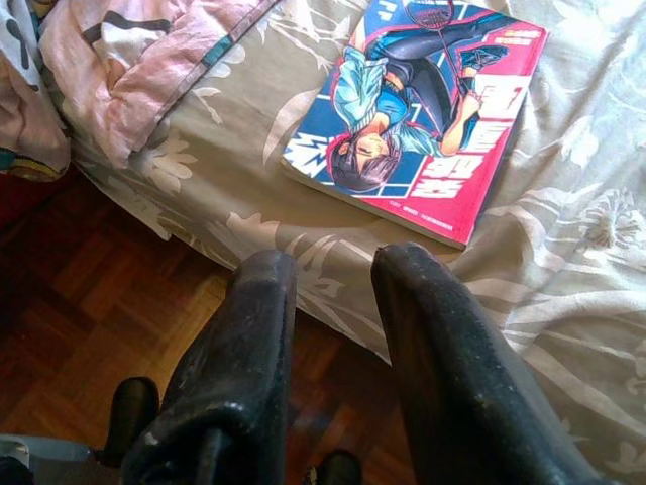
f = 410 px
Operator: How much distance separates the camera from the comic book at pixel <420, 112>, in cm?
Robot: 31.2
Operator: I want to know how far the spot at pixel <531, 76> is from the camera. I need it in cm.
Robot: 32.4
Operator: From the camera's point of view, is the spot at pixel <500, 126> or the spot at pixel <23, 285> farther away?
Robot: spot at pixel <23, 285>
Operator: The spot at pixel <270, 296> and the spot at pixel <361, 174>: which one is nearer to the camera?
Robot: spot at pixel <270, 296>
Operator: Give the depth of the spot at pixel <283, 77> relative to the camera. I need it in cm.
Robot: 32.6
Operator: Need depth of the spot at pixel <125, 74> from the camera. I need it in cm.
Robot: 32.1
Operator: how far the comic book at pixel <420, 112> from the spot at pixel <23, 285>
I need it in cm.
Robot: 81.6
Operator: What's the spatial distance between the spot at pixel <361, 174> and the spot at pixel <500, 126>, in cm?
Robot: 11.6
